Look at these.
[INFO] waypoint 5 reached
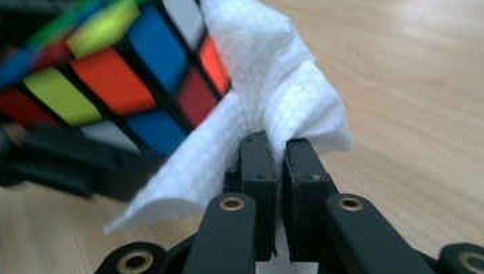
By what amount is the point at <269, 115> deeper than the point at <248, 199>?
By about 0.035 metres.
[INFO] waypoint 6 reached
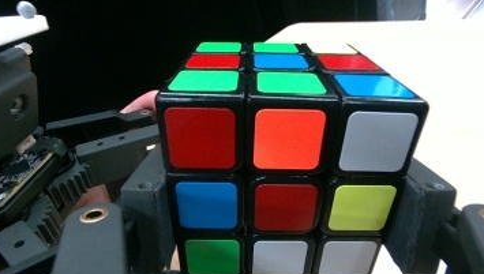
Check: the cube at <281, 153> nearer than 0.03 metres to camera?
no
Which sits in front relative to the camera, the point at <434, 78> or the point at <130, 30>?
The point at <434, 78>.
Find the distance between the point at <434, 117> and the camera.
The camera is 0.278 metres from the point at <434, 117>.
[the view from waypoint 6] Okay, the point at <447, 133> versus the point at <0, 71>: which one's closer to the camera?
Looks like the point at <0, 71>.
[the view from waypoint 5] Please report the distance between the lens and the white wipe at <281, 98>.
About 0.107 metres from the camera.
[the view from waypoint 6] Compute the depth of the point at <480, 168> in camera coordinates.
It's 0.221 metres away.
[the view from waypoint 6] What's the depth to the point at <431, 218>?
The point at <431, 218> sits about 0.069 metres away.
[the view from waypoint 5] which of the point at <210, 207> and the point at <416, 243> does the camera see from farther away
The point at <416, 243> is more distant.
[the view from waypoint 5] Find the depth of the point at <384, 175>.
It's 0.198 metres away.
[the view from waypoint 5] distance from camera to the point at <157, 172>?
Its depth is about 0.095 metres.
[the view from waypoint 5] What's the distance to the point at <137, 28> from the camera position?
0.075 metres or so.
